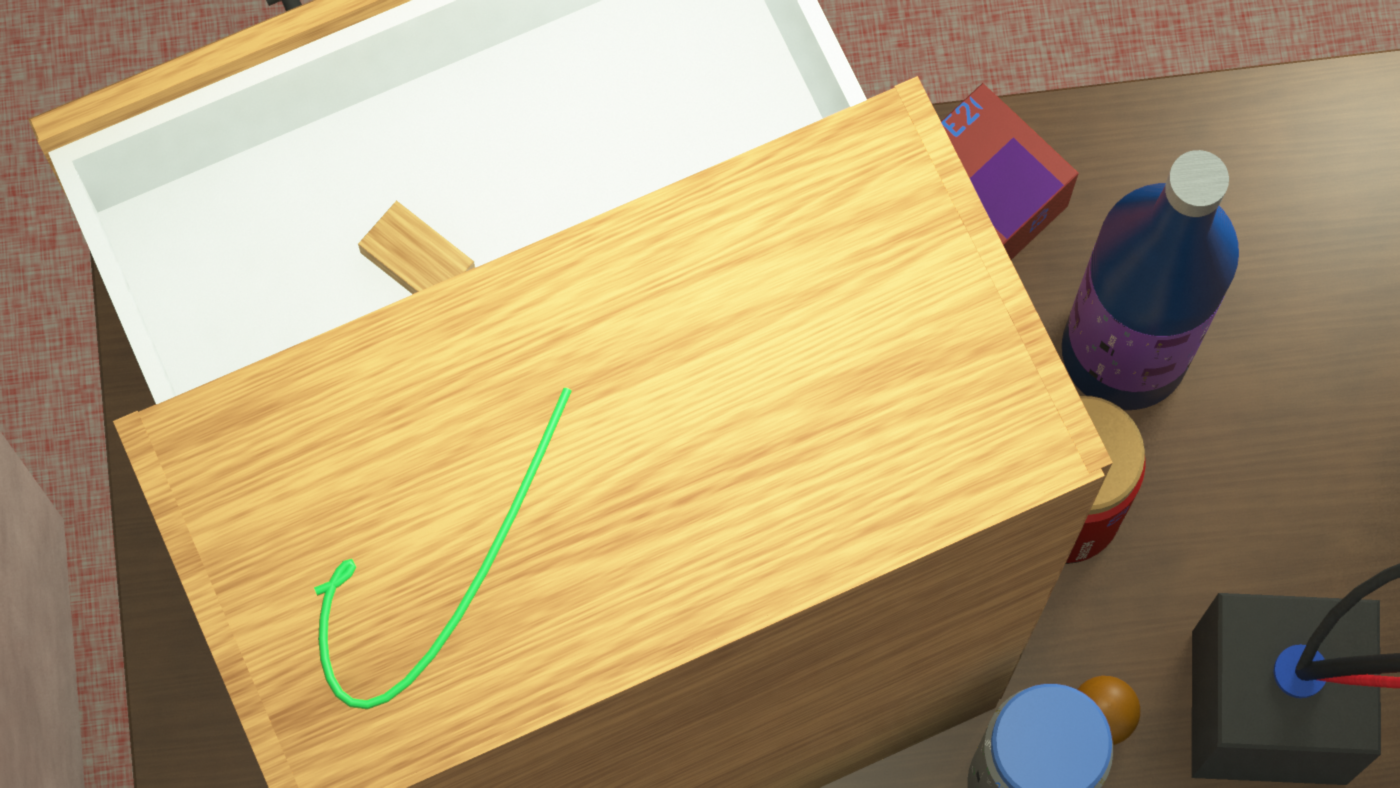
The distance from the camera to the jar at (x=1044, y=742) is 6 ft.
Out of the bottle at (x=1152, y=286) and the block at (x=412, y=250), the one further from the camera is the bottle.
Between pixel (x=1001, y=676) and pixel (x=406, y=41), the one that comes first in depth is pixel (x=406, y=41).
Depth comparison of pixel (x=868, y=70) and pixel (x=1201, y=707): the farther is pixel (x=868, y=70).
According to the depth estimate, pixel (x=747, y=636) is 5 ft from the camera.
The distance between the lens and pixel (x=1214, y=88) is 7 ft.
